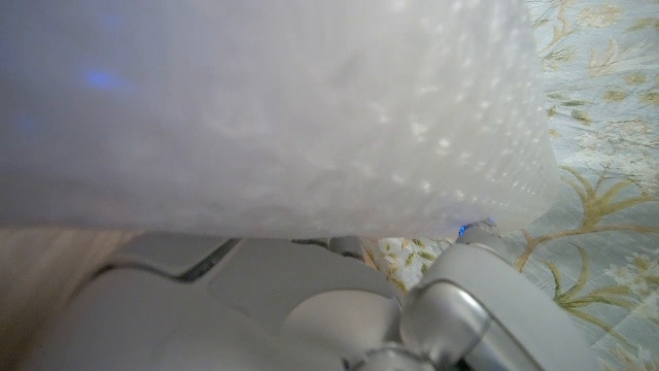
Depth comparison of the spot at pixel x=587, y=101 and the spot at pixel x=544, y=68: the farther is the spot at pixel x=544, y=68.
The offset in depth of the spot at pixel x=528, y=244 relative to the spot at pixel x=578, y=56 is -10.5 cm.
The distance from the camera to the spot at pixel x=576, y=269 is 38.2 cm.
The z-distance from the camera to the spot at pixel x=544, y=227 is 41.8 cm.
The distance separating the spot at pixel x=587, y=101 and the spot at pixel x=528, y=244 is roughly 32.1 cm.
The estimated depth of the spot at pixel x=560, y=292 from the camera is 38.1 cm.
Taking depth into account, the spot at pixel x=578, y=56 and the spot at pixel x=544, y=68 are 6.0 cm apart.
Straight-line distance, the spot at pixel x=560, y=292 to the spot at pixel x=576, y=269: 4.4 cm.
